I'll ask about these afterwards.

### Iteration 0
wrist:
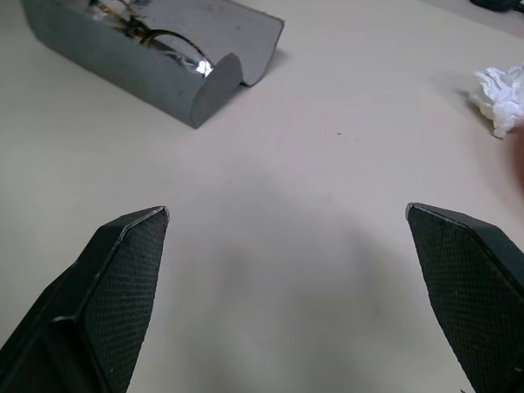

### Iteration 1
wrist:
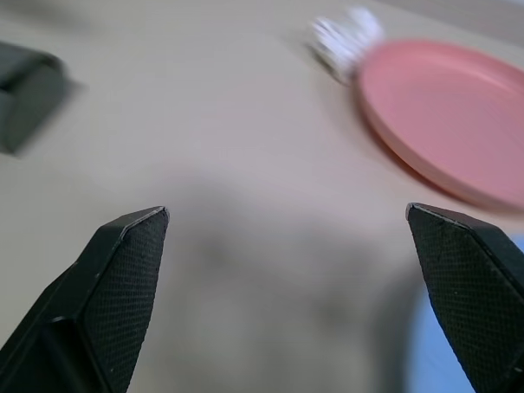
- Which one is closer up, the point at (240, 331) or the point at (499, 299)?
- The point at (499, 299).
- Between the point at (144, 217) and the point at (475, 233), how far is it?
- About 0.076 m.
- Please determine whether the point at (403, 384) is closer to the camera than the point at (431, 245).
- Nope.
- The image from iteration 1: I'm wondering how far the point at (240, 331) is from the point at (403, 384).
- About 0.070 m.
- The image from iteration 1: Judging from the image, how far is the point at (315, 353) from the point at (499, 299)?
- About 0.096 m.
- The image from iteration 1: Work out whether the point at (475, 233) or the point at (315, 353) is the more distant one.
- The point at (315, 353).
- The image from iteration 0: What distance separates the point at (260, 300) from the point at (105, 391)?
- About 0.092 m.
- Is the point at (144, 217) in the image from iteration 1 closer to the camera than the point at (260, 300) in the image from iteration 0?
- Yep.
